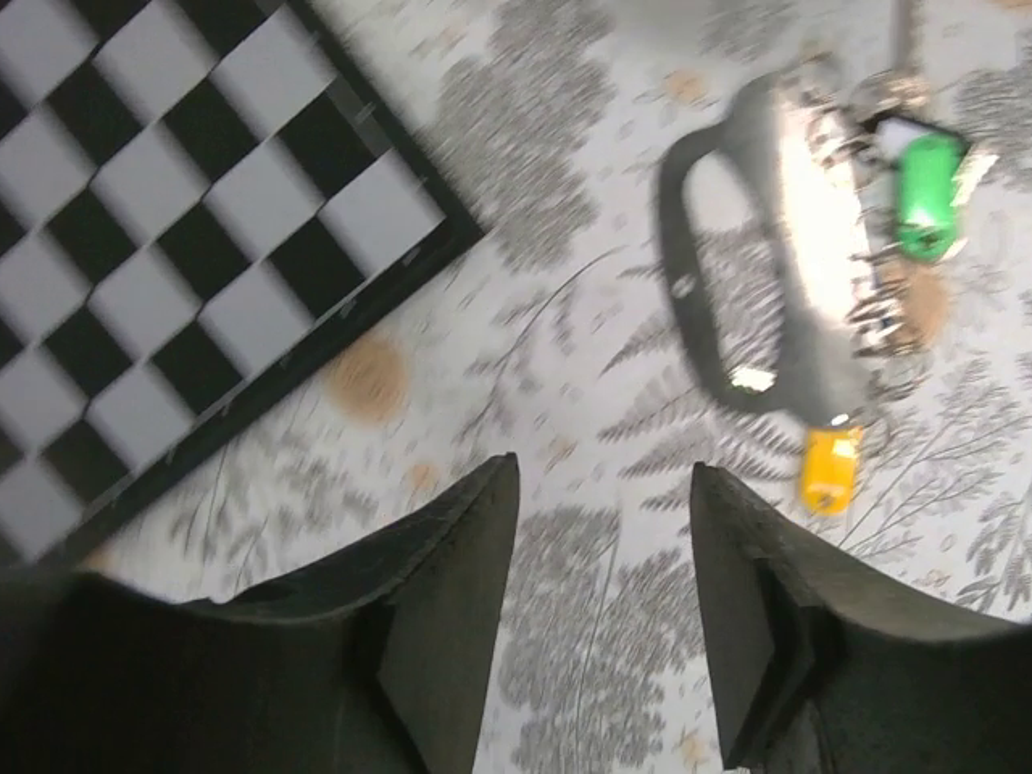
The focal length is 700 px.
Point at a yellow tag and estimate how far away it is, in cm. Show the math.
Pixel: (834, 444)
Opposite edges: (823, 514), (835, 429)
Apparent span = √((835 - 823)² + (514 - 429)²) = 86 px
Actual span ≈ 3.8 cm
Depth = focal length × actual span / apparent span = 700 × 3.8 / 86 = 30.9 cm
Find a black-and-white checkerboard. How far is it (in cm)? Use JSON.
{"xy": [194, 210], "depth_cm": 29.1}
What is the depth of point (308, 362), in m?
0.297
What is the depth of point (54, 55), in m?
0.286
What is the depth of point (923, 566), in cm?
31.0
